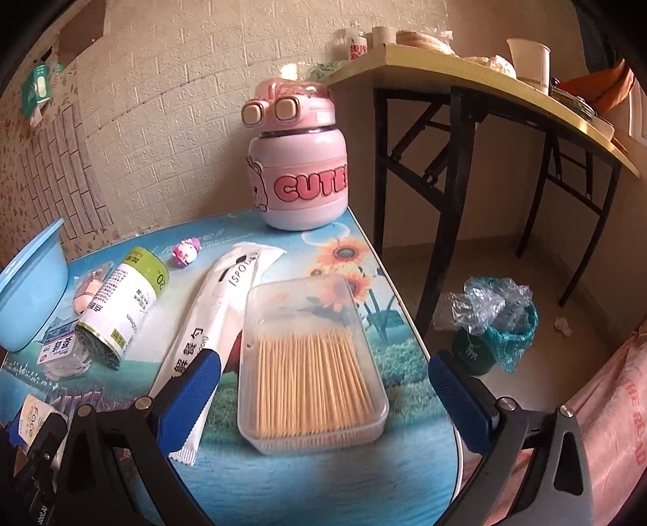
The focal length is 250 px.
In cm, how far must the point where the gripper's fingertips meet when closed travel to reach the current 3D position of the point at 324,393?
2.7

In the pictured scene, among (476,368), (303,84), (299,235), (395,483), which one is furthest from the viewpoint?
(476,368)

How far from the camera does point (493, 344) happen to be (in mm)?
466

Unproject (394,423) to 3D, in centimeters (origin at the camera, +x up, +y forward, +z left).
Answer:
(-7.1, 10.1, -3.4)

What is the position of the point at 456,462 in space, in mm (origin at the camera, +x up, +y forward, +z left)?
(-86, 79, -62)

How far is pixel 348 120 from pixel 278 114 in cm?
63.4

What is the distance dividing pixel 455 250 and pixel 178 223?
1196 mm

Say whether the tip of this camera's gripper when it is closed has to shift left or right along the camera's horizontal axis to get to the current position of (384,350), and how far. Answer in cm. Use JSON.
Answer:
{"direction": "right", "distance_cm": 3.4}

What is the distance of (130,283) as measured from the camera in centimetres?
14.3

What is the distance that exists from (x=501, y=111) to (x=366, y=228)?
71.9cm

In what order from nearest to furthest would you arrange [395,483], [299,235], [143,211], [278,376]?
[395,483]
[278,376]
[299,235]
[143,211]

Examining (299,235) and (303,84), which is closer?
(303,84)

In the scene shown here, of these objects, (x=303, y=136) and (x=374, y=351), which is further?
(x=303, y=136)

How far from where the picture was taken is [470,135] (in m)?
0.280

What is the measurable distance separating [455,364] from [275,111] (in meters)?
0.220

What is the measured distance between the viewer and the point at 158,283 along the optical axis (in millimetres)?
172

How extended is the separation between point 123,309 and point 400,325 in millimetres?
191

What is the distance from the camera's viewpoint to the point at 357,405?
101mm

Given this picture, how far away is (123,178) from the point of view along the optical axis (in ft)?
2.109

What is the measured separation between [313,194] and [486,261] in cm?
112.5

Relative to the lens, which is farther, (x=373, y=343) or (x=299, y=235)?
(x=299, y=235)

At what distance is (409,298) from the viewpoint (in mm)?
896

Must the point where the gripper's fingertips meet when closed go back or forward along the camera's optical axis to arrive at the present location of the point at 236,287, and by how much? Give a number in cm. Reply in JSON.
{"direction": "forward", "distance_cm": 3.3}

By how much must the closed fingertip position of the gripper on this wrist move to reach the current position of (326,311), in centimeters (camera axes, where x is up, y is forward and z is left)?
(1.4, 3.4, -0.1)

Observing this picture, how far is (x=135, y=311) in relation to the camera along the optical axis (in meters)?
0.141

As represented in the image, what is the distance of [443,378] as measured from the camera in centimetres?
9.0

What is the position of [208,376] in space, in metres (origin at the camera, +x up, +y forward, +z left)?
(-0.044, 0.095, 0.051)
